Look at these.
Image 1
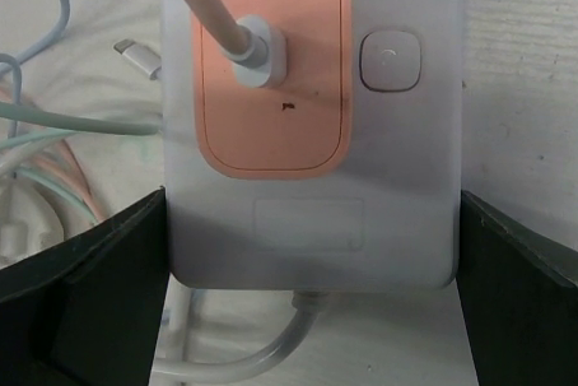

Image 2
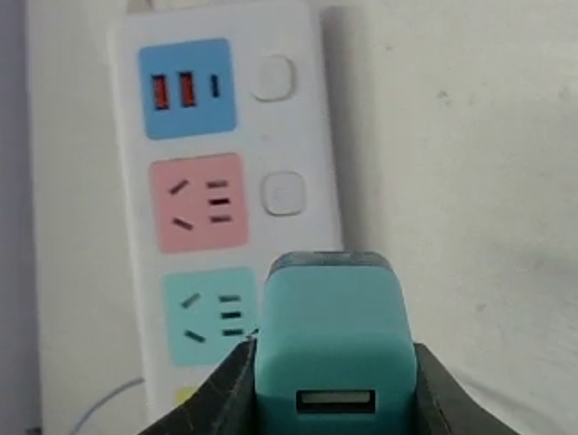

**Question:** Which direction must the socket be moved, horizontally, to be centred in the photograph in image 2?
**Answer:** right

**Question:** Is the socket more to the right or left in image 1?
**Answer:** right

